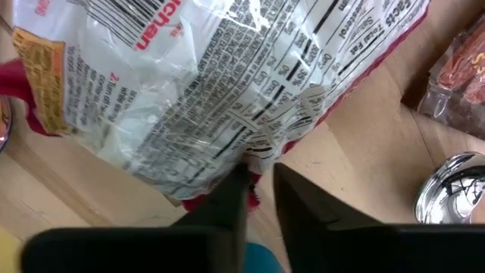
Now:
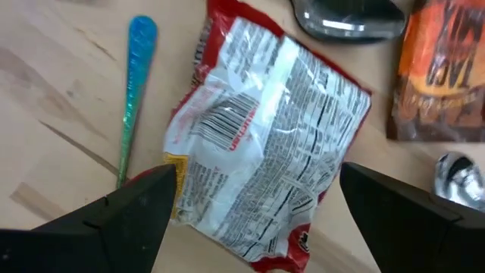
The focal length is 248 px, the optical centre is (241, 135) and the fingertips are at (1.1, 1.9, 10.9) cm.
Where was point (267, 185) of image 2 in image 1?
[203, 119]
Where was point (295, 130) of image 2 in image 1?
[268, 33]
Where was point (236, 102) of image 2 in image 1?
out of view
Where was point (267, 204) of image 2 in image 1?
[202, 143]
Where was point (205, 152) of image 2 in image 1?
[92, 42]
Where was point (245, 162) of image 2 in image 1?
[164, 75]
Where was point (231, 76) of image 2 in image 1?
out of view
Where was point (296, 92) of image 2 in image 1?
out of view
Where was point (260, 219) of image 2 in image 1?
[191, 160]
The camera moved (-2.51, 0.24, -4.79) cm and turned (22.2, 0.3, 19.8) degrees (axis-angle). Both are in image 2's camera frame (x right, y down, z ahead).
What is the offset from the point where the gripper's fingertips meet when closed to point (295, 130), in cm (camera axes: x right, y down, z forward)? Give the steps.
In image 1: (268, 33)
Lens distortion: small
Without the rotation = (268, 33) rotated by (-22.2, -0.3, -19.8) degrees = (247, 130)
Parallax in x = 247 − 295 = -48 px
Pixels from centre = 247 − 241 = 6 px
Depth = (focal length × move right − pixels from centre × move ahead) / parallax = (248 × (-2.51) − 6 × (-4.79)) / (-48) = (-622.48 − (-28.74)) / (-48) = -593.74 / (-48) = 12.4 cm
Right of the camera = (x − centre x) × depth / focal length = (295 − 241) × 12.4 / 248 = 2.7 cm
Down from the camera = (y − centre y) × depth / focal length = (130 − 135) × 12.4 / 248 = -0.2 cm
Offset = (right, down, depth) − fingertips = (2.7, -0.2, 12.4) − (1.1, 1.9, 10.9) = (1.6, -2.1, 1.5) cm
Between the fingers? no
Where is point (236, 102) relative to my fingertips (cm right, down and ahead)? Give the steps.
In image 1: out of view, so can't triangulate
Depth by eye ≈ 11.7 cm
Right of the camera = (x − centre x) × depth / focal length = (236 − 241) × 11.7 / 248 = -0.2 cm
Down from the camera = (y − centre y) × depth / focal length = (102 − 135) × 11.7 / 248 = -1.6 cm
Offset = (right, down, depth) − fingertips = (-0.2, -1.6, 11.7) − (1.1, 1.9, 10.9) = (-1.3, -3.5, 0.8) cm
Between the fingers? no
